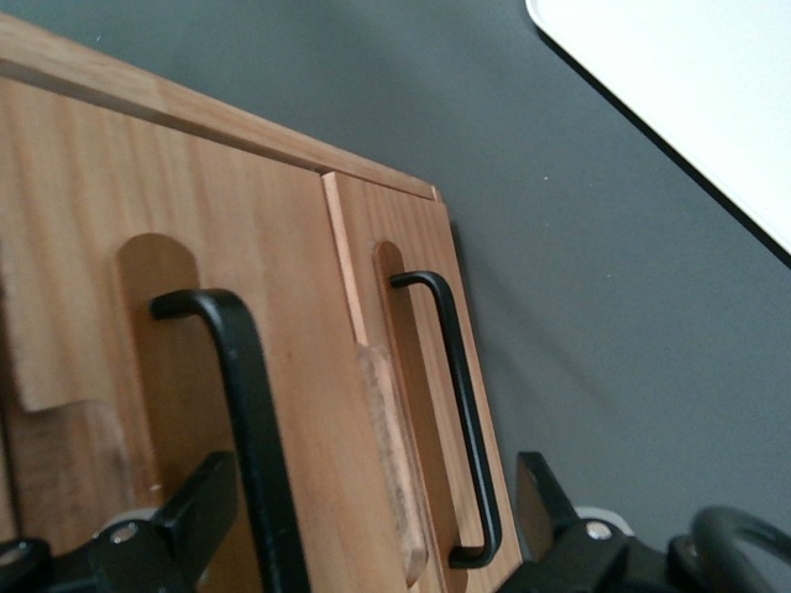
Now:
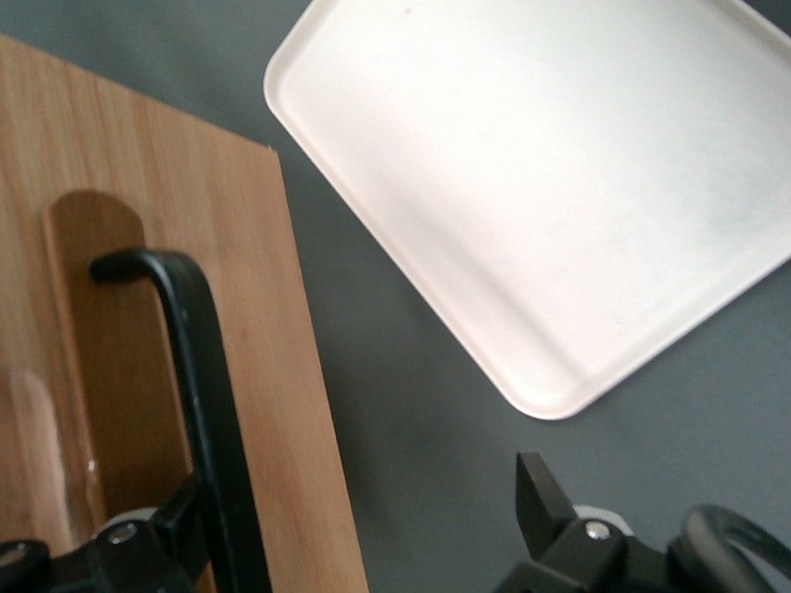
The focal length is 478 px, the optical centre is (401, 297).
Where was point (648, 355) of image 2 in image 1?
out of view
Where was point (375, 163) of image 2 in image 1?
[689, 73]
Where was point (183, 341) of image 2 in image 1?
moved
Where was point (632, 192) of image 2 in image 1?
out of view
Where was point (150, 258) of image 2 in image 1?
moved
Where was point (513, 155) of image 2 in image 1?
out of view
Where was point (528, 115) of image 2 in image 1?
out of view
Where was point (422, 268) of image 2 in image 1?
[761, 201]
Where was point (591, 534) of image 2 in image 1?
on the gripper
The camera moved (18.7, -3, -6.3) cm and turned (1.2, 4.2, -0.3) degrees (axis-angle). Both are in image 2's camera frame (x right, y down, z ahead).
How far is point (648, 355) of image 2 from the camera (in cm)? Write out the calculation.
Match in image 1: out of view, so can't triangulate
Estimated depth ≈ 31.3 cm
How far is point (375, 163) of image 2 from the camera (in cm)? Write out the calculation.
Match in image 1: (689, 73)
Lens distortion: small
With the camera's turn undone = (689, 73) rotated by (-1.2, -4.2, 0.3) degrees = (642, 95)
Parallax in x = 642 - 375 = 267 px
Pixels from centre = 642 - 401 = 241 px
Depth = (focal length * move right - pixels from centre * move ahead) / parallax = (478 * 18.7 - 241 * (-6.3)) / 267 = (8938.6 - (-1518.3)) / 267 = 10456.9 / 267 = 39.2 cm
